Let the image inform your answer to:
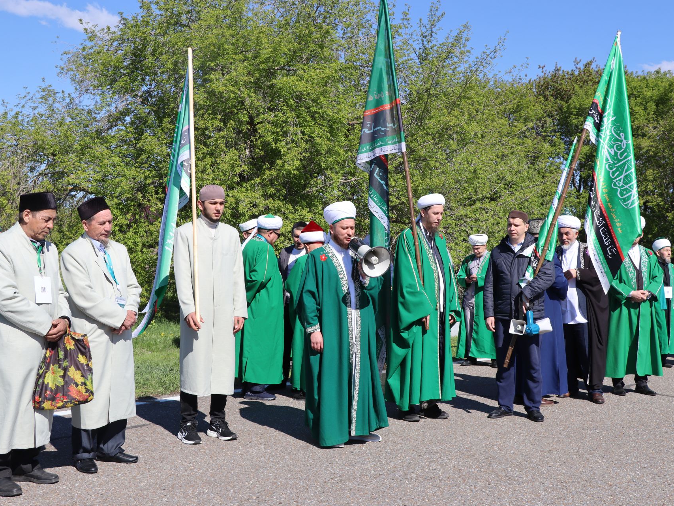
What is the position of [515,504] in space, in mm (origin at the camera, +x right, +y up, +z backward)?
(1094, -1538, -3953)

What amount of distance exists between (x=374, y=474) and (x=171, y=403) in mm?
2905

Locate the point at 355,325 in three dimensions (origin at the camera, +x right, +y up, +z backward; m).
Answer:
(0.16, -0.61, -5.39)

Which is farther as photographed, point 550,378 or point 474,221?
point 474,221

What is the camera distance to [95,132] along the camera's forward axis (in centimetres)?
1435

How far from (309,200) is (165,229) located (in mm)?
8746

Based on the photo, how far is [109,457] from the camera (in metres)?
4.71

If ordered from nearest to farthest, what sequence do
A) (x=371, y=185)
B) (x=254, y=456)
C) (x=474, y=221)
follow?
1. (x=254, y=456)
2. (x=371, y=185)
3. (x=474, y=221)

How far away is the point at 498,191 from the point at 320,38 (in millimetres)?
5924

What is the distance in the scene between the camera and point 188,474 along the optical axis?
4463 mm

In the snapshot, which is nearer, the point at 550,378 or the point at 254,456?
the point at 254,456

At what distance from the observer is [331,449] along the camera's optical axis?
203 inches

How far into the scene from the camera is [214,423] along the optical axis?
5.42 metres

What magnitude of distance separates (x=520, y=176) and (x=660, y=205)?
12.5m

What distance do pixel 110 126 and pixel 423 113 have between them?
24.0 feet

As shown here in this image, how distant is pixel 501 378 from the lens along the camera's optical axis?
6364 millimetres

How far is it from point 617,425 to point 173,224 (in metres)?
4.40

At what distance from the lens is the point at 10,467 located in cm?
419

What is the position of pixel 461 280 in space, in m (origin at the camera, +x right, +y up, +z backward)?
(2.03, -0.46, -10.55)

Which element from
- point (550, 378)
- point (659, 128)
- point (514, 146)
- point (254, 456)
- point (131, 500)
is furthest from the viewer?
point (659, 128)

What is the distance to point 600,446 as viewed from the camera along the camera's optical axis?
206 inches

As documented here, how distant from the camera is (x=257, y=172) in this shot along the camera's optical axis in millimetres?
13660

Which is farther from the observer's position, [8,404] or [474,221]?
[474,221]
